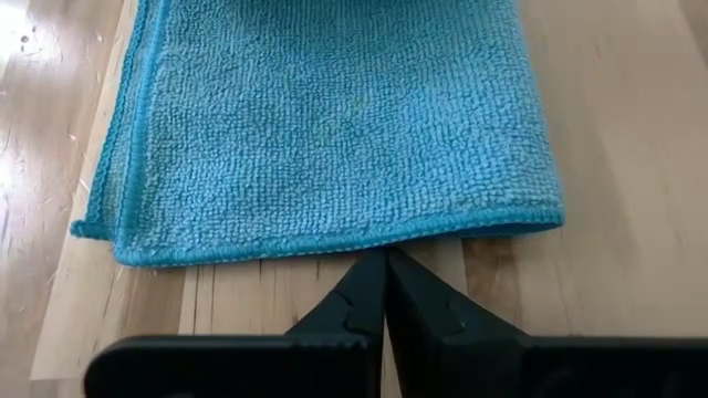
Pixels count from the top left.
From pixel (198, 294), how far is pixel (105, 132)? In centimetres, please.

Best guess: 7.5 cm.

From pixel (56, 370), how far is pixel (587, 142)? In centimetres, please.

Best guess: 18.3 cm.

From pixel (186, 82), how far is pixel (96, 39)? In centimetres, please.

Best guess: 5.8 cm.

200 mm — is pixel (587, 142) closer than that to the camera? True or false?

True

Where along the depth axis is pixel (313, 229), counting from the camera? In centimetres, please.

Somewhere near 10.6 cm.

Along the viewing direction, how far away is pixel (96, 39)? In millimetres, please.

That's 149 mm.

